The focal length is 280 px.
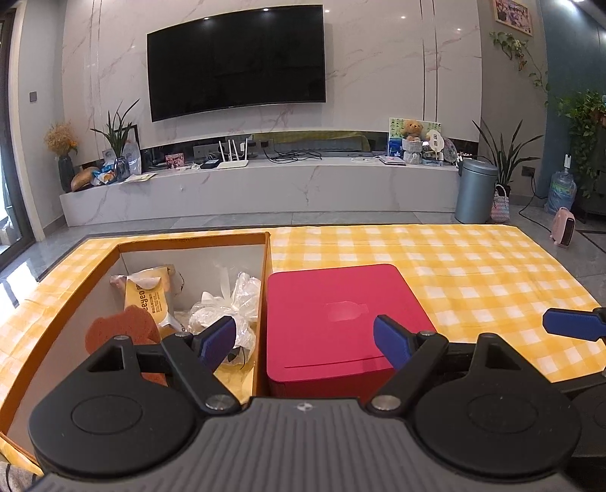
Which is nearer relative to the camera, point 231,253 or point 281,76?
point 231,253

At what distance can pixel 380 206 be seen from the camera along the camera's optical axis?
1741 millimetres

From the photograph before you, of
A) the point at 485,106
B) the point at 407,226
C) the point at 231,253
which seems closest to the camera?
the point at 231,253

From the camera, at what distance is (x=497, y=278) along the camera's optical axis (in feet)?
1.37

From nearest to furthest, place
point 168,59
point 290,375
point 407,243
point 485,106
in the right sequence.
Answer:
point 290,375
point 407,243
point 168,59
point 485,106

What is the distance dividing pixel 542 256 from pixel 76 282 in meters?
1.01

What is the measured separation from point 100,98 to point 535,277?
2.69 meters

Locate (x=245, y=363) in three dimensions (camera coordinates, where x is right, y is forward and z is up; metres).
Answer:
(-0.066, 0.289, -0.119)

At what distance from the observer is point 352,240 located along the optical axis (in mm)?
558

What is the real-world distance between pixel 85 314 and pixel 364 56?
1.94 metres

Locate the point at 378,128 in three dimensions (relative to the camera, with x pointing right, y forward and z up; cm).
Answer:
(48.6, 173.4, 84.3)

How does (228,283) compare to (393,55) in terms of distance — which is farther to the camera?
(393,55)

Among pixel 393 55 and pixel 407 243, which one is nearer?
pixel 407 243

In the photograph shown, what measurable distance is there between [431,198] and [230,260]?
1.68m

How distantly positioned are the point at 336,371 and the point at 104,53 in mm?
2591

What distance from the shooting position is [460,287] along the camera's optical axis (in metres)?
0.41

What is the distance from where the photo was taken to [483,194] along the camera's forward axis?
1451 millimetres

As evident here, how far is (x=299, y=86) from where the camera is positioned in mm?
1518

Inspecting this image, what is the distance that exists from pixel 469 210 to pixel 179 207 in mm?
1885

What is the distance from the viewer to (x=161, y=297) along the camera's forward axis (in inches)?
11.58

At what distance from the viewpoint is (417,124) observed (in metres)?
1.65

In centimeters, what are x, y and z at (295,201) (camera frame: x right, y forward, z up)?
(-6.6, 174.1, 32.9)

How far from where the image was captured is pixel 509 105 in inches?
61.08
